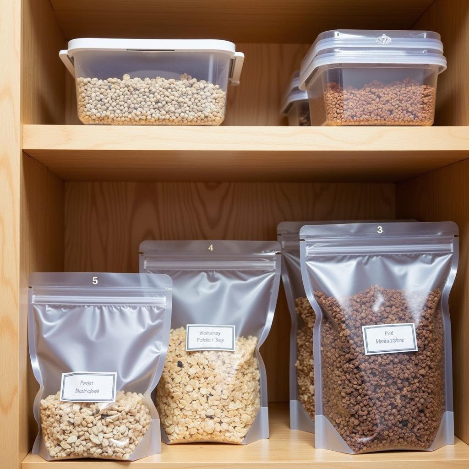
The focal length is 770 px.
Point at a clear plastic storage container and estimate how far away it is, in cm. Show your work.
Pixel: (152, 80)
Edges: (75, 79), (238, 80)
Apparent span = sqrt((238 - 75)**2 + (80 - 79)**2) = 163 px
Real span ~ 19.5 cm
Distance from the camera = focal length * real span / apparent span = 770 * 19.5 / 163 = 92.1 cm
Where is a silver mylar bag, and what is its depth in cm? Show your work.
Pixel: (382, 334)
Edges: (378, 223), (386, 449)
Apparent span = sqrt((386 - 378)**2 + (449 - 223)**2) = 226 px
Real span ~ 27.9 cm
Distance from the camera = focal length * real span / apparent span = 770 * 27.9 / 226 = 95.1 cm
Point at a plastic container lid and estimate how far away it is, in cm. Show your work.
Pixel: (155, 47)
Edges: (61, 50), (242, 54)
Apparent span = sqrt((242 - 61)**2 + (54 - 50)**2) = 181 px
Real span ~ 21.5 cm
Distance from the camera = focal length * real span / apparent span = 770 * 21.5 / 181 = 91.5 cm
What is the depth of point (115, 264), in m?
1.156
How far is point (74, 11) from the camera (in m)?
1.044
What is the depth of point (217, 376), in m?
0.963
